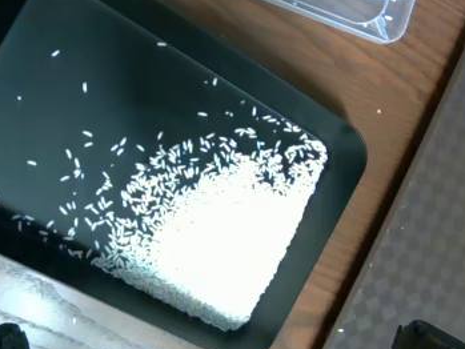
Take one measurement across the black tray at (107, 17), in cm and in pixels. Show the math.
Physical span ≈ 20.9 cm
Edge pixels: (63, 282), (197, 28)
Span in pixels = √((197 - 63)² + (282 - 28)²) = 287 px
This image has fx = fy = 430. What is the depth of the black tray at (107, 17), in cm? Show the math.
Distance = focal length · physical span / span in pixels = 430 · 20.9 / 287 = 31.3 cm
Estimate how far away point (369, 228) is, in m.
0.362
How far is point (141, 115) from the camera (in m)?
0.315
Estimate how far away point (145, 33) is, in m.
0.312
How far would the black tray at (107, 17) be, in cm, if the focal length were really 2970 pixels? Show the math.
Distance = focal length · physical span / span in pixels = 2970 · 20.9 / 287 = 216.3 cm
